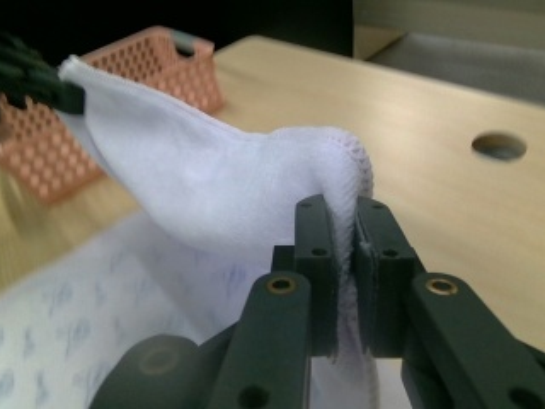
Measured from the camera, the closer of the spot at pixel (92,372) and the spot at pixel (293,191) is the spot at pixel (293,191).
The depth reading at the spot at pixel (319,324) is 3 inches.
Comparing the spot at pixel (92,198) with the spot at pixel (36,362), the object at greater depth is the spot at pixel (92,198).
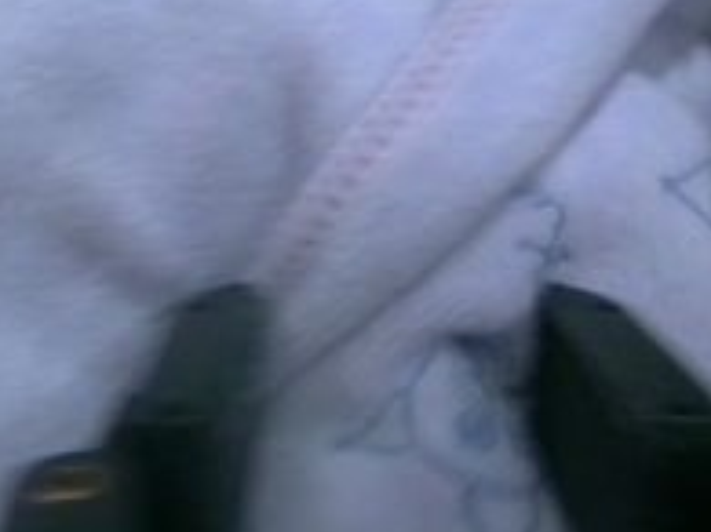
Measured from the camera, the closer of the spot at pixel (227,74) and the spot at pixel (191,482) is the spot at pixel (191,482).
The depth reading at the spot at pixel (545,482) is 4 inches.
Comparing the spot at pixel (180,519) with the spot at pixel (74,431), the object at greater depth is the spot at pixel (74,431).
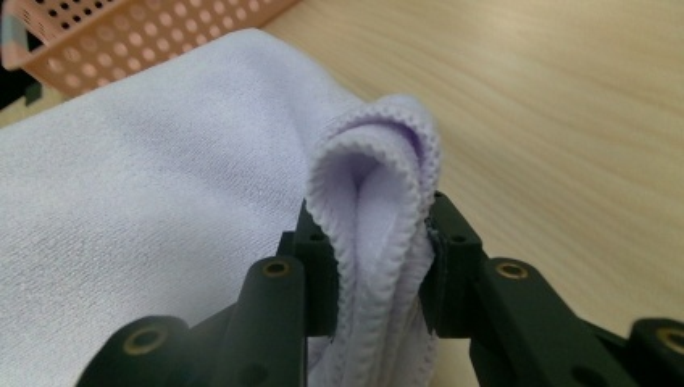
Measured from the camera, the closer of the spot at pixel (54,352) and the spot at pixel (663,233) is the spot at pixel (54,352).
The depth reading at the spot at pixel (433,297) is 3 inches.
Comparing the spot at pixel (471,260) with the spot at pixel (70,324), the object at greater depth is the spot at pixel (70,324).
